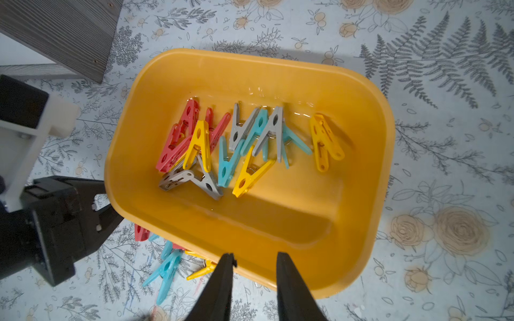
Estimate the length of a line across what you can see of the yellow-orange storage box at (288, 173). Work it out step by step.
True size ≈ 24.6 cm
Edges: (114, 135), (385, 195)
Apparent size = sqrt((385 - 114)^2 + (195 - 135)^2) = 278 px
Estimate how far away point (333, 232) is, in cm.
17.9
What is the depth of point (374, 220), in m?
0.12
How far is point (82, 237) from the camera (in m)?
0.16
